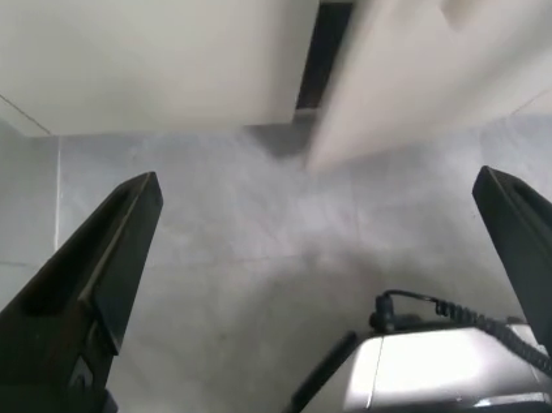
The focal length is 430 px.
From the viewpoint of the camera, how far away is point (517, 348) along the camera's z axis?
54.8 centimetres

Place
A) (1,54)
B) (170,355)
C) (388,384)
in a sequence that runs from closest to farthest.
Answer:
1. (1,54)
2. (388,384)
3. (170,355)

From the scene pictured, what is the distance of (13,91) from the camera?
498mm

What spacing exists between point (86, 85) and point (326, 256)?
0.492 meters

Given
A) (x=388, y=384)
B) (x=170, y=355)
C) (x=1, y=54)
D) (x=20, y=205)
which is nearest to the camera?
(x=1, y=54)

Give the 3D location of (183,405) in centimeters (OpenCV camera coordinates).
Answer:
(-16.4, 35.6, 75.6)

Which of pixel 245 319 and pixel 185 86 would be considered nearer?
pixel 185 86

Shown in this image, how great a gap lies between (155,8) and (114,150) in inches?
17.34

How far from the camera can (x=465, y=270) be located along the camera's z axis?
807 millimetres

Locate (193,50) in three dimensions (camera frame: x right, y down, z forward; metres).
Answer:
(-0.088, -0.169, 0.455)

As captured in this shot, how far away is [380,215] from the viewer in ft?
2.641

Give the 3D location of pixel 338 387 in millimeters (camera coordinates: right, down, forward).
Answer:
(79, 225, 522)

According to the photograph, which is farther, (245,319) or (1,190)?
(245,319)

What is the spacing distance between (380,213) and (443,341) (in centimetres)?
30.7

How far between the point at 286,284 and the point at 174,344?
0.749 feet

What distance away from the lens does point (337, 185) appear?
80.2 cm

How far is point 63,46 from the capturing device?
0.426 metres

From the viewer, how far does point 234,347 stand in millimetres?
768

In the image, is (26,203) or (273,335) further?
(273,335)

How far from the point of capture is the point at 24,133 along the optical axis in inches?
24.26

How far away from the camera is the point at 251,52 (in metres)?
0.471

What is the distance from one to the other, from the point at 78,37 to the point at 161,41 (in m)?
0.078

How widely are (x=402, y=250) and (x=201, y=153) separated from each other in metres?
0.423
